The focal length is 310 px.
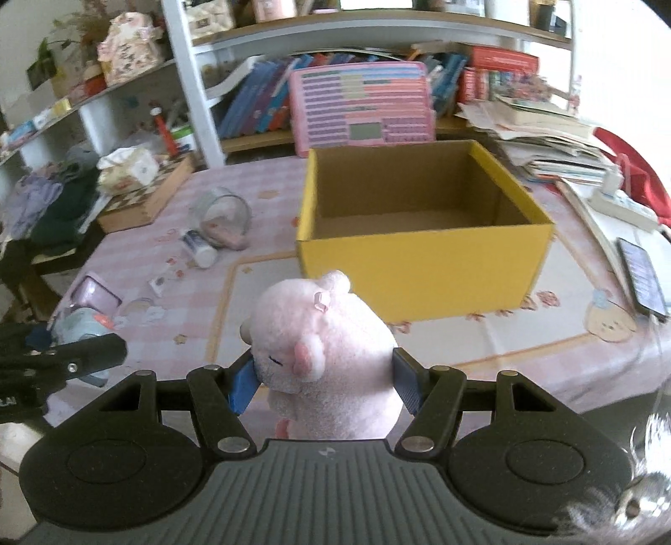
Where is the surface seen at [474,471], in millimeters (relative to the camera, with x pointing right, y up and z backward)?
(28, -36, -45)

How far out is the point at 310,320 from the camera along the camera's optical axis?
4.56 inches

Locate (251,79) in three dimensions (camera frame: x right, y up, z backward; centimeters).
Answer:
(-18.1, 49.7, -65.0)

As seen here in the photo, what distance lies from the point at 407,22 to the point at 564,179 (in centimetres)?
52.6

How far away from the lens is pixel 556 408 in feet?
0.194

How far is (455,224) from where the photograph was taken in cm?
43.4

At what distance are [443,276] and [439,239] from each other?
0.046 metres

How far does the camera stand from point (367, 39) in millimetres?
680

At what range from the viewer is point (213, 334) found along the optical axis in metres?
0.346

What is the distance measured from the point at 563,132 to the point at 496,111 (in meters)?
0.172

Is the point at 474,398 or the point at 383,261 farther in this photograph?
the point at 383,261

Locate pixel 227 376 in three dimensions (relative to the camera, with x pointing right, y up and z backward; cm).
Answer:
(-3.3, -3.3, -10.0)

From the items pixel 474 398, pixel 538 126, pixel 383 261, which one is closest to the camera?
pixel 474 398

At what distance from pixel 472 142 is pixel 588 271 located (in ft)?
0.838

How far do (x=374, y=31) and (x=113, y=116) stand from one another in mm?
871

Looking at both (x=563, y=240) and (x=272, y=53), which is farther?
(x=272, y=53)

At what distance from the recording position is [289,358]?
113mm

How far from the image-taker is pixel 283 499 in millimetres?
42

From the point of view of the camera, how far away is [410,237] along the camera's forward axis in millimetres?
246

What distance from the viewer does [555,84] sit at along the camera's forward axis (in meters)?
0.618

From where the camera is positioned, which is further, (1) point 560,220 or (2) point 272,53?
(2) point 272,53

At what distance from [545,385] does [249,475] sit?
0.313 meters

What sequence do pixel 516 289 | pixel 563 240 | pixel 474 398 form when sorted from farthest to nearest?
1. pixel 563 240
2. pixel 516 289
3. pixel 474 398
